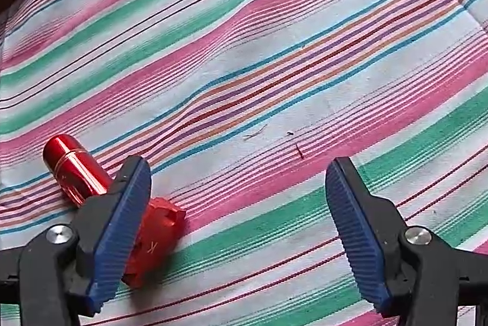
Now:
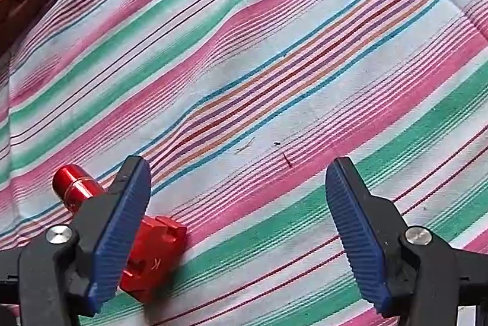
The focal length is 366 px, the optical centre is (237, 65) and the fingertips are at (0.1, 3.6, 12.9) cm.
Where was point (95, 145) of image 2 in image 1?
[92, 117]
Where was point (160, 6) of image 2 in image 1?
out of view
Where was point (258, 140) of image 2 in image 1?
[270, 128]
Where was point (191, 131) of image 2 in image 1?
[199, 112]
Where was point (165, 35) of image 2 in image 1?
[178, 12]
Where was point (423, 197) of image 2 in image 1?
[433, 200]
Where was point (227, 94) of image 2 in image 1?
[241, 78]
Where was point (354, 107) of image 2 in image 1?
[371, 105]
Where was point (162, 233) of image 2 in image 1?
[160, 215]
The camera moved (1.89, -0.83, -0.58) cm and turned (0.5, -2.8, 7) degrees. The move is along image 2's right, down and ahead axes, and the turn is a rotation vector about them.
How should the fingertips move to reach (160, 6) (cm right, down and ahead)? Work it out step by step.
Match in image 1: out of view, so can't triangulate
Estimated depth ≈ 26.9 cm
Right of the camera ≈ -5.8 cm
Down from the camera ≈ -4.4 cm
From the fingertips = (right, down, depth) - fingertips = (-5.8, -4.4, 26.9) - (0.1, 3.6, 12.9) = (-5.9, -8.0, 14.0) cm
Between the fingers? no
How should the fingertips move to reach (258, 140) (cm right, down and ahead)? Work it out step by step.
Match in image 1: (270, 128)
Lens distortion: small
With the camera's turn undone = (270, 128) rotated by (-0.5, 2.8, -7) degrees = (296, 126)
Disparity in x = 296 - 258 = 38 px
Pixels from centre = 296 - 237 = 59 px
Depth = (focal length * move right - pixels from centre * move ahead) / disparity = (366 * 1.89 - 59 * (-0.58)) / 38 = (691.74 - (-34.22)) / 38 = 725.96 / 38 = 19.1 cm
Right of the camera = (x - centre x) * depth / focal length = (258 - 237) * 19.1 / 366 = 1.1 cm
Down from the camera = (y - centre y) * depth / focal length = (140 - 65) * 19.1 / 366 = 3.9 cm
From the fingertips = (right, down, depth) - fingertips = (1.1, 3.9, 19.1) - (0.1, 3.6, 12.9) = (1.0, 0.3, 6.2) cm
Between the fingers? no
